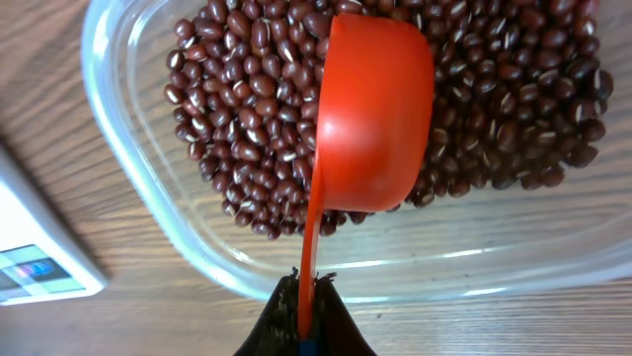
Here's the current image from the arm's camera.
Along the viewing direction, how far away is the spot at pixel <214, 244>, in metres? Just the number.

0.223

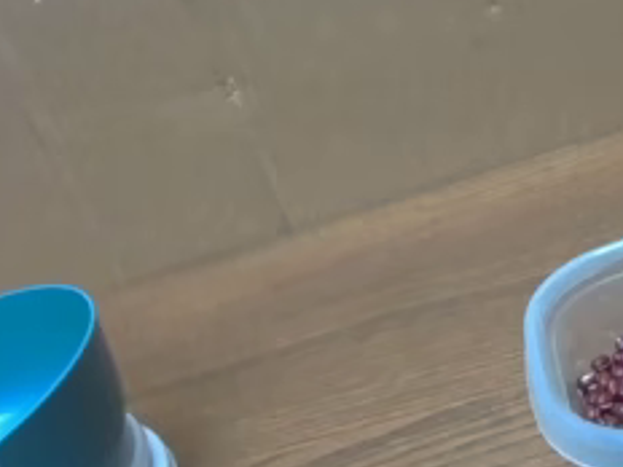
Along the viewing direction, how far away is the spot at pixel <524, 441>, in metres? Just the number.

0.370

